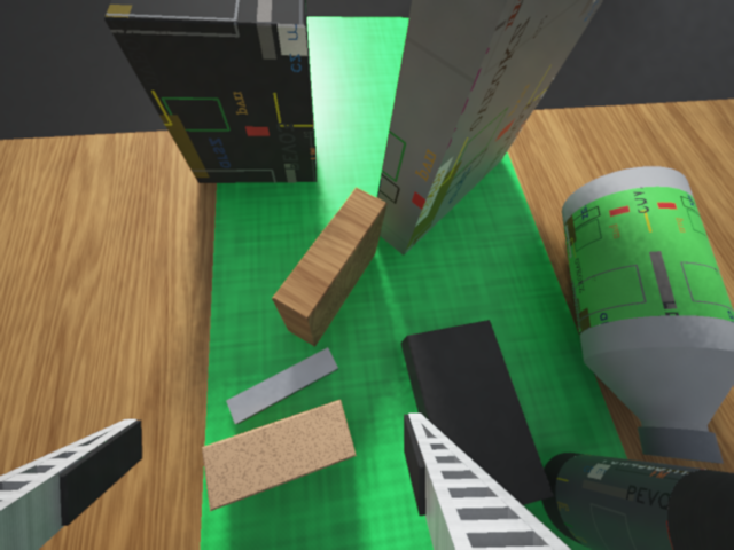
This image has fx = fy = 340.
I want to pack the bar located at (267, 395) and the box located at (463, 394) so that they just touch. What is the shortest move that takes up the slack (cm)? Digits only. 4
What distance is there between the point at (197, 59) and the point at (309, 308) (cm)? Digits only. 14
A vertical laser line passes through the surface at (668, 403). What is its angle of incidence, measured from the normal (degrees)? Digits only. 54
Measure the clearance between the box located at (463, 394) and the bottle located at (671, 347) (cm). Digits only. 5
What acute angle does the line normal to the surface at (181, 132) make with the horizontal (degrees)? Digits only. 0
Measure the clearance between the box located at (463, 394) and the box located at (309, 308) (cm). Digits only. 4
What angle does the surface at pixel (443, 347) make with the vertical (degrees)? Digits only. 90
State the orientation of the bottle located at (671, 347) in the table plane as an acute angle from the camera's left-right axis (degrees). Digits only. 84
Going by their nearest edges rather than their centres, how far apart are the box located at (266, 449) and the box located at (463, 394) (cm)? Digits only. 4
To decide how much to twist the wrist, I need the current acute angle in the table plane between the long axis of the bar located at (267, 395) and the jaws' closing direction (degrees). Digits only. 28
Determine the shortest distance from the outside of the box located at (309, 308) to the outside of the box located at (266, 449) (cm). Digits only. 4
